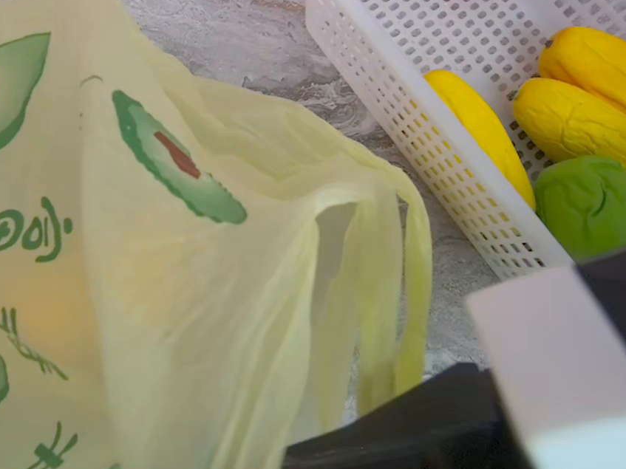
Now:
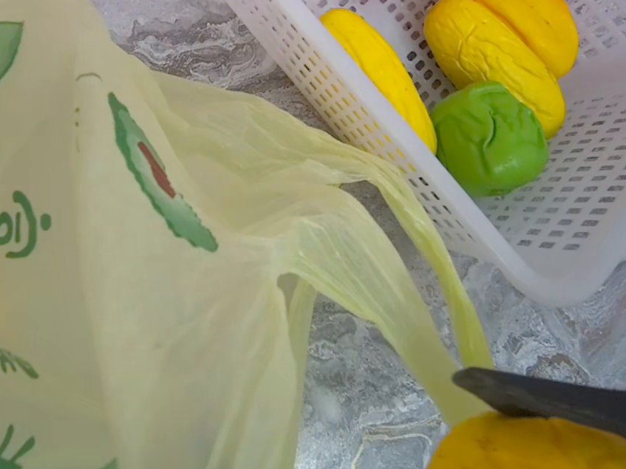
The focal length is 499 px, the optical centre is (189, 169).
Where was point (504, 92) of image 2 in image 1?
[615, 166]
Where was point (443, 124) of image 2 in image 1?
[546, 188]
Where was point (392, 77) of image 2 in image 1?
[494, 137]
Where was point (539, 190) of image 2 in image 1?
out of view
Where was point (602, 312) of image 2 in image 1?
out of view
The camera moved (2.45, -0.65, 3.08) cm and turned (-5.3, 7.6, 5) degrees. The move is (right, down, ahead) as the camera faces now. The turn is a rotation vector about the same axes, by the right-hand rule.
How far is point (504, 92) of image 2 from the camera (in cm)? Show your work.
Same point in image 1: (615, 166)
Lens distortion: small
Corrected for the turn = (615, 166) rotated by (5.3, -7.6, -5) degrees = (511, 91)
Disparity in x = 511 - 504 = 7 px, too small to triangulate
Depth ~ 33.2 cm
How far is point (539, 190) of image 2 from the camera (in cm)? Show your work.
Same point in image 1: out of view, so can't triangulate
Depth ~ 34.7 cm
